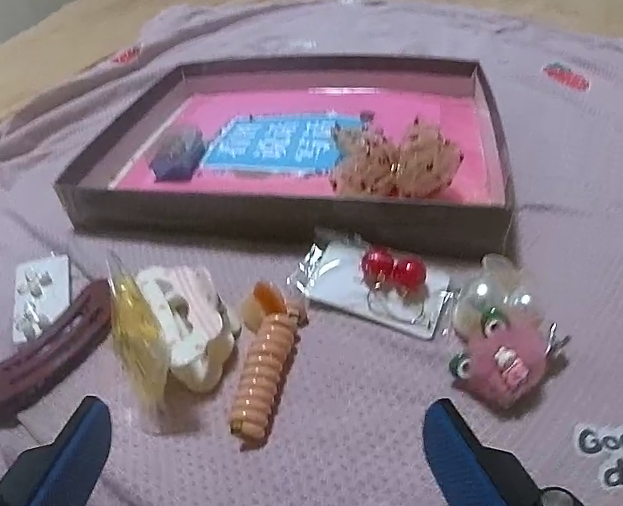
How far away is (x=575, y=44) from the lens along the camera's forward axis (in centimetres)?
51.2

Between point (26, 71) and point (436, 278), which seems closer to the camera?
point (436, 278)

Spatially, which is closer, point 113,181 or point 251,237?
point 251,237

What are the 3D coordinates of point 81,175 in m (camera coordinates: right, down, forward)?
(-0.177, -0.063, 0.327)

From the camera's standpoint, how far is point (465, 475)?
0.091 meters

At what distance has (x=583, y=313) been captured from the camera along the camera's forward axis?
218 millimetres

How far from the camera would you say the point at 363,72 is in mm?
419

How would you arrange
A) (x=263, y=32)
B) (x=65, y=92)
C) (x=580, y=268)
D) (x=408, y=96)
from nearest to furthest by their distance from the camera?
(x=580, y=268) → (x=408, y=96) → (x=65, y=92) → (x=263, y=32)

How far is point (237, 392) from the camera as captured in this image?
7.78 inches

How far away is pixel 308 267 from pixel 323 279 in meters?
0.016

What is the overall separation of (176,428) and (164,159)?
0.216 metres

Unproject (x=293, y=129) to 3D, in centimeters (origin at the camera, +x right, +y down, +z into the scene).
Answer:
(-1.4, -10.3, 37.5)

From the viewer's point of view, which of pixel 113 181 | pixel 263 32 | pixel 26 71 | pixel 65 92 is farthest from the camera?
pixel 26 71

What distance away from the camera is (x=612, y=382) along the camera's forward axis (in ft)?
0.612

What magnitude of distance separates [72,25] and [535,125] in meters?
1.213

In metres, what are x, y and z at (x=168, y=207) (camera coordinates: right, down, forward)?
(-0.089, -0.029, 0.280)

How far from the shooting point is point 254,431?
0.609 ft

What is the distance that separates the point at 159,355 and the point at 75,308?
0.293 ft

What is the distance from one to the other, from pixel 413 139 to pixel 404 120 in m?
0.091

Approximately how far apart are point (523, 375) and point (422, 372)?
4.9 cm

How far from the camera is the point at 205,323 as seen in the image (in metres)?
0.214

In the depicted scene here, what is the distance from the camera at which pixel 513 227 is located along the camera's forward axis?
0.272 meters

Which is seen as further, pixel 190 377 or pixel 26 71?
pixel 26 71
